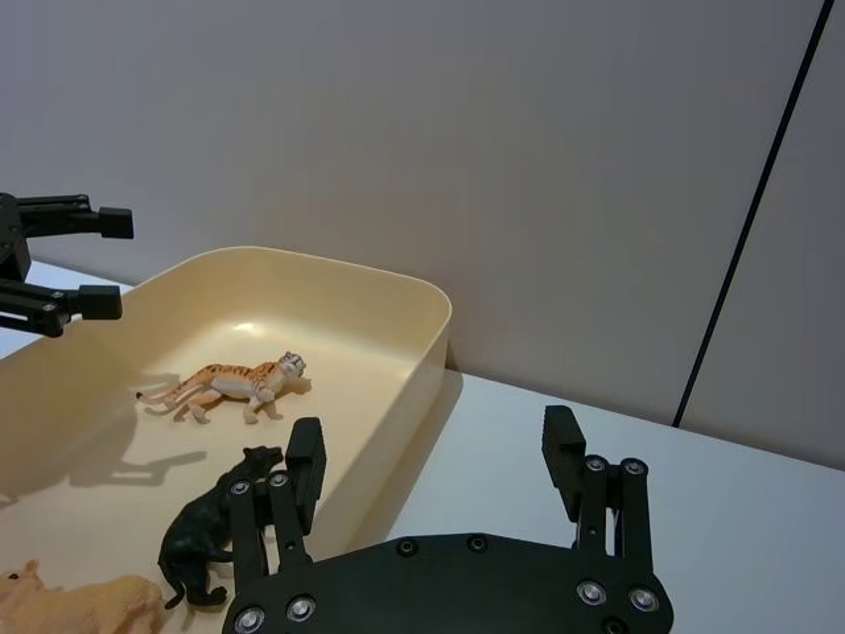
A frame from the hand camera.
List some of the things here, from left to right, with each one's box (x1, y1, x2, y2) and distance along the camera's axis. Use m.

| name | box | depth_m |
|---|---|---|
| beige plastic bin | [0, 247, 452, 597] | 0.352 |
| orange tiger figurine | [136, 351, 306, 423] | 0.408 |
| black panther figurine | [158, 446, 283, 609] | 0.296 |

